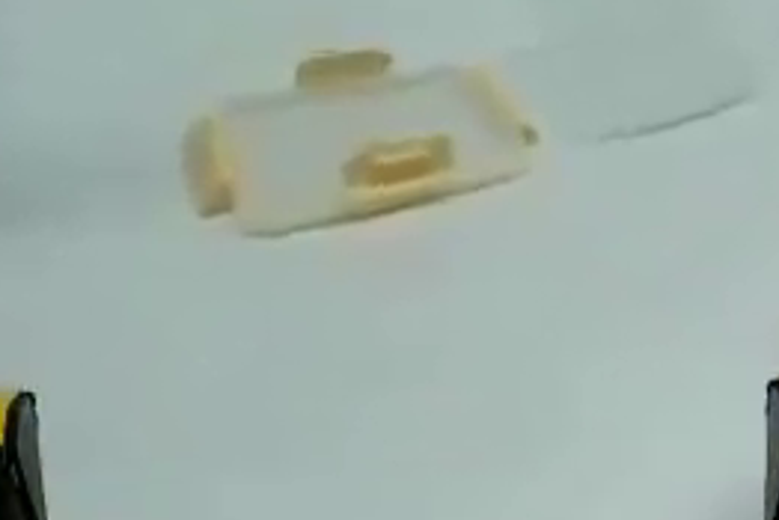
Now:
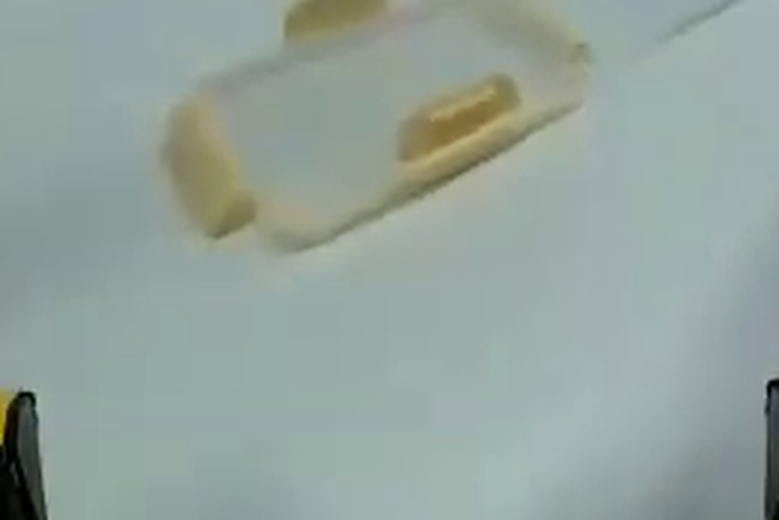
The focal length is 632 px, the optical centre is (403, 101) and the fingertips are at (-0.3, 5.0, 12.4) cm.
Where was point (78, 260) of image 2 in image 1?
[99, 212]
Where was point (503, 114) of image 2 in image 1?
[443, 169]
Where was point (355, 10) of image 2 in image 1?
[356, 71]
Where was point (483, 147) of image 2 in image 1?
[419, 190]
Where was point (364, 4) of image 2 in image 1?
[365, 68]
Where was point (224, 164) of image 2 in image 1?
[220, 167]
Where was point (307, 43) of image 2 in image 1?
[312, 89]
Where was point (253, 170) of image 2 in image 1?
[241, 175]
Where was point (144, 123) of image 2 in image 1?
[171, 124]
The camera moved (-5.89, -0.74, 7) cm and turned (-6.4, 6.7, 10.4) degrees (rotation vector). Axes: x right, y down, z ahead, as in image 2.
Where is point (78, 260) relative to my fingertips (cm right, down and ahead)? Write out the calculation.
In image 1: (99, 212)
Lens distortion: large, but it has little effect on this depth
Corrected for the turn = (99, 212) rotated by (6.4, -6.7, -10.4) degrees = (30, 207)
Shift in y = 207 - 260 = -53 px
Pixels from centre = 207 - 101 = 106 px
Depth = (focal length · move down - pixels from centre · move ahead) / shift = (632 · (-0.74) - 106 · 7) / (-53) = (-467.68 - 742) / (-53) = -1209.68 / (-53) = 22.8 cm
Right of the camera ≈ -13.3 cm
Down from the camera ≈ 6.5 cm
From the fingertips = (right, down, depth) - fingertips = (-13.3, 6.5, 22.8) - (-0.3, 5.0, 12.4) = (-13.0, 1.5, 10.4) cm
Is that point where the fingertips would close? no
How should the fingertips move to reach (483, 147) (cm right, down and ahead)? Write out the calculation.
In image 1: (419, 190)
Lens distortion: small
Corrected for the turn = (419, 190) rotated by (6.4, -6.7, -10.4) degrees = (355, 122)
Shift in x = 355 - 483 = -128 px
Pixels from centre = 355 - 403 = -48 px
Depth = (focal length · move right - pixels from centre · move ahead) / shift = (632 · (-5.89) - (-48) · 7) / (-128) = (-3722.48 - (-336)) / (-128) = -3386.48 / (-128) = 26.5 cm
Right of the camera = (x - centre x) · depth / focal length = (483 - 403) · 26.5 / 632 = 3.4 cm
Down from the camera = (y - centre y) · depth / focal length = (147 - 101) · 26.5 / 632 = 1.9 cm
From the fingertips = (right, down, depth) - fingertips = (3.4, 1.9, 26.5) - (-0.3, 5.0, 12.4) = (3.7, -3.1, 14.1) cm
Is that point where the fingertips would close? no
